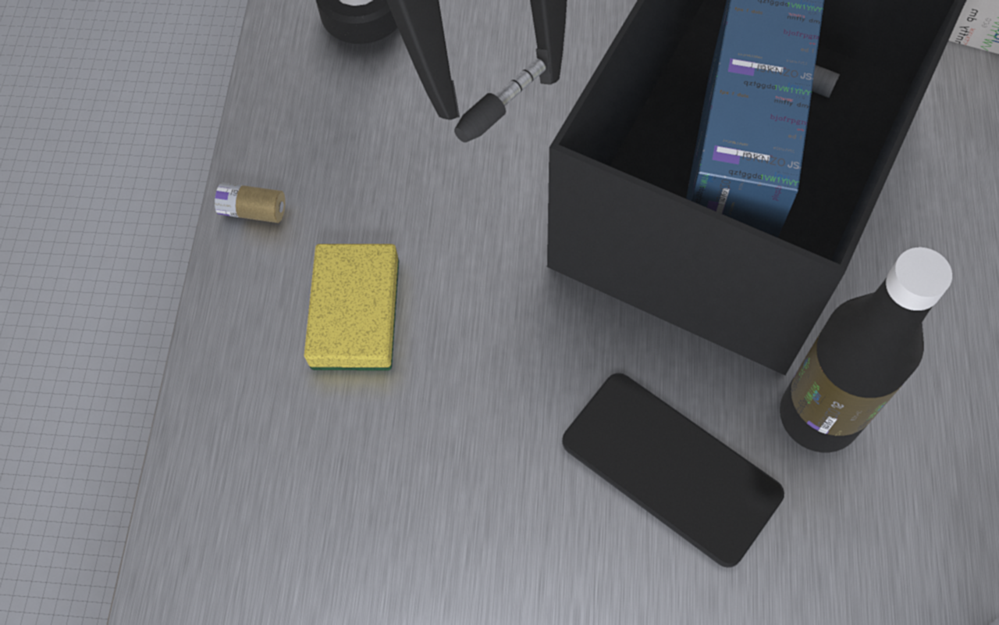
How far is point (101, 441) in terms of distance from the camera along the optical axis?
64.05 inches

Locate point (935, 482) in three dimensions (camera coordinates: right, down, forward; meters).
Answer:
(0.311, 0.121, 0.766)

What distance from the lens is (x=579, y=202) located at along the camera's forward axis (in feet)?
2.409

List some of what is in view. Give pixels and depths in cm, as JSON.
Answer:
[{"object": "battery", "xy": [250, 202], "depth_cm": 85.2}, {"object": "bottle", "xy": [864, 355], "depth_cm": 63.9}]

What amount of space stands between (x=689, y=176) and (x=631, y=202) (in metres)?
0.190

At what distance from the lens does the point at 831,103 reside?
899 mm

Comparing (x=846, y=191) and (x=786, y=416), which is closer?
(x=786, y=416)

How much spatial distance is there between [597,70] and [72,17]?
156.1cm

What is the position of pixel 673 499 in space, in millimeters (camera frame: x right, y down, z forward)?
(123, 132, 758)

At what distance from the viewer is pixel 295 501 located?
0.775m

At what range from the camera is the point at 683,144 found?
2.910 ft

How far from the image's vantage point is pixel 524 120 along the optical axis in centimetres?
90.5

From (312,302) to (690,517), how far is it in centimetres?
31.9

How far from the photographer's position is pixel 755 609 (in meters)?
0.733

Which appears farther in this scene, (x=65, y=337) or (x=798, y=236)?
(x=65, y=337)

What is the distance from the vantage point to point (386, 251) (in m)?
0.828

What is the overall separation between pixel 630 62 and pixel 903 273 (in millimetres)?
287

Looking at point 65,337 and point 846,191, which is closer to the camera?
point 846,191
